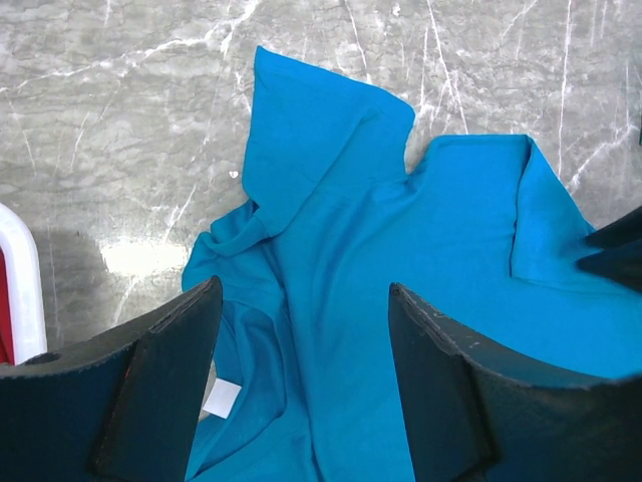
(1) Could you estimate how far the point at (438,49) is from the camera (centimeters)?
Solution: 42.6 cm
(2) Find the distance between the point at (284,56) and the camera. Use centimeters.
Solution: 36.4 cm
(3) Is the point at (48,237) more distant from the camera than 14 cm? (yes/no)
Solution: yes
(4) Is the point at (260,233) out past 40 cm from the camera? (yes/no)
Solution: no
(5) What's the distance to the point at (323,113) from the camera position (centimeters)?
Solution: 36.8 cm
